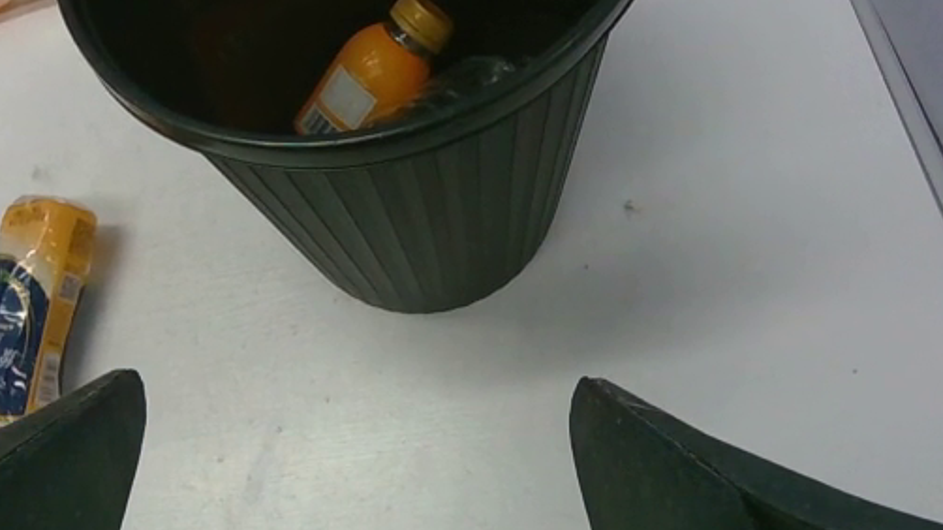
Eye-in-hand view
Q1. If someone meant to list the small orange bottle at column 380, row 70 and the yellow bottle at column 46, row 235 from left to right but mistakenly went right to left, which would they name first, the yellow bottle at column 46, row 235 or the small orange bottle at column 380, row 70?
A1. the small orange bottle

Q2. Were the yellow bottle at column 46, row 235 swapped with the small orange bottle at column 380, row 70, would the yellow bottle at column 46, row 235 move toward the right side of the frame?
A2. yes

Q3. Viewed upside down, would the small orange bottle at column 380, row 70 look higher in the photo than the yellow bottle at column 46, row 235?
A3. no

